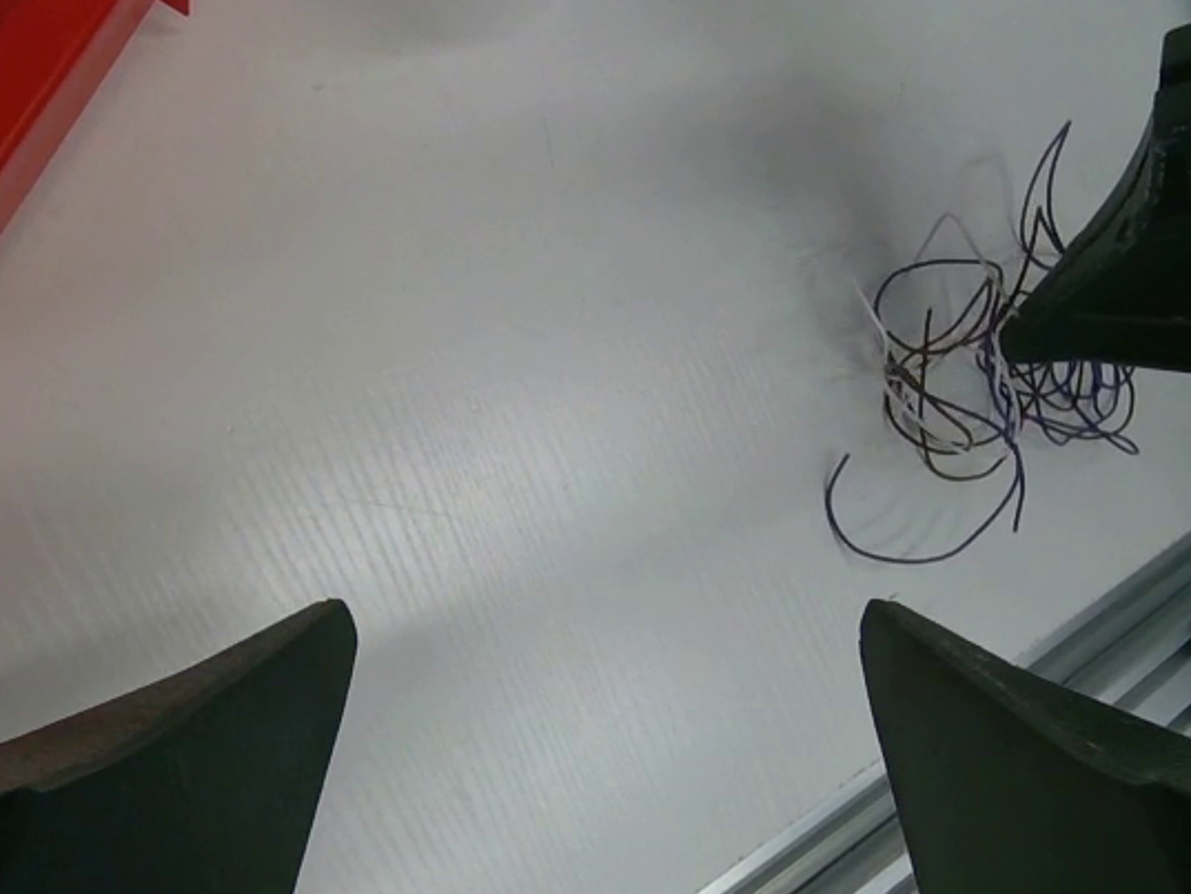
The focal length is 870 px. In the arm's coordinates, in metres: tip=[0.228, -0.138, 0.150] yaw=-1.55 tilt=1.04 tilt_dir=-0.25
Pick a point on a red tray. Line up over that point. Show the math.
Red tray: at (3, 54)
Going straight down, the gripper lands at: (386, 621)
Error right in the image ≈ -0.097 m
Error up in the image ≈ 0.116 m
Image right, in the arm's axes = (cos(yaw), sin(yaw)) = (cos(-1.55), sin(-1.55)) = (0.021, -1.000)
Image up, in the arm's axes = (-sin(yaw), cos(yaw)) = (1.000, 0.021)
Move = error right × image right + error up × image up = -0.097 × (0.021, -1.000) + 0.116 × (1.000, 0.021) = (0.114, 0.099) m
Target = tip + move = (0.228, -0.138) + (0.114, 0.099) = (0.342, -0.039) m
Distance to move = √(0.114² + 0.099²) = 0.151 m
Lined up already (within 0.02 m)? 0.151 ≥ 0.02, so no
